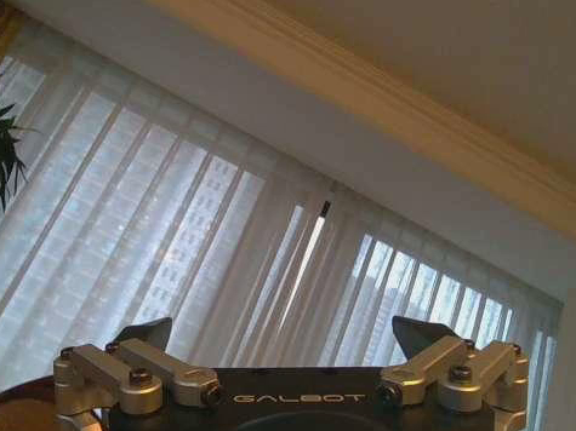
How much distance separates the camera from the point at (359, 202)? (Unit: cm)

302.9 centimetres

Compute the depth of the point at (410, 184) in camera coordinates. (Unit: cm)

236.9 centimetres

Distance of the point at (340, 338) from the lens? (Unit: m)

2.802 metres

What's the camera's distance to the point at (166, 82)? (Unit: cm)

240.0 centimetres

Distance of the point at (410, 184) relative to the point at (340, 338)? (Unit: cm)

101.4 centimetres

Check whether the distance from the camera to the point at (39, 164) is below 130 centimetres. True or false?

false

